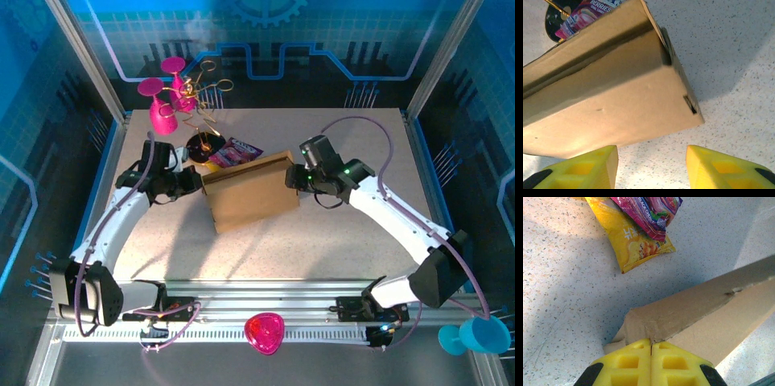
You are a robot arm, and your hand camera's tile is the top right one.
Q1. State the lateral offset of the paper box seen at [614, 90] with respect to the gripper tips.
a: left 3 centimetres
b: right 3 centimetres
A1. a

